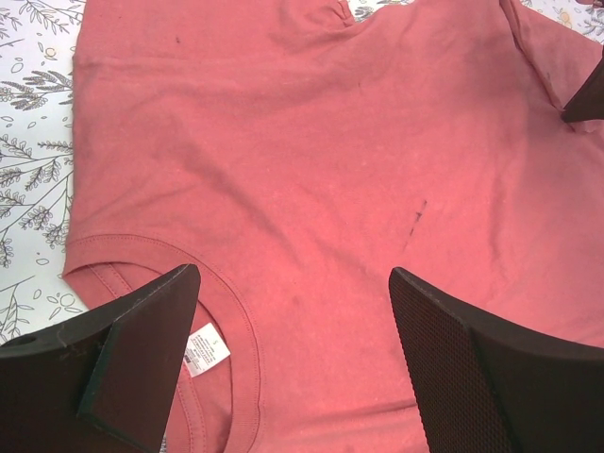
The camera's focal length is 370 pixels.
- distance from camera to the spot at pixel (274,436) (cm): 26.1
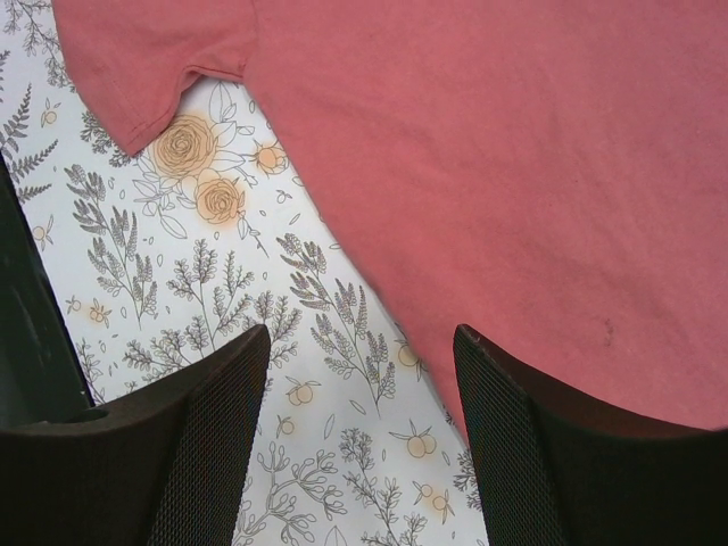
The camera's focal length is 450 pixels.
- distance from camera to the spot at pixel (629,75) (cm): 23.8
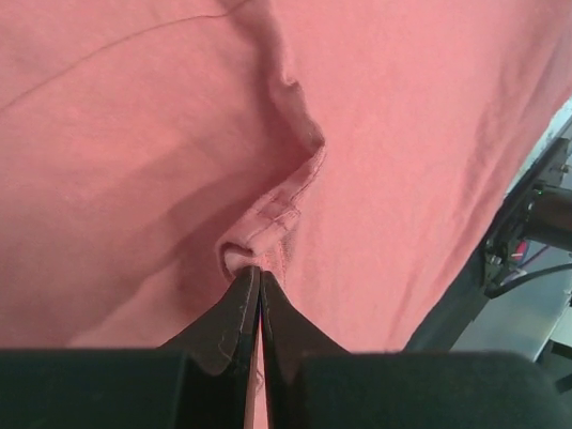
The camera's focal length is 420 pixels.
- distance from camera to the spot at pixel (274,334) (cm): 8.6
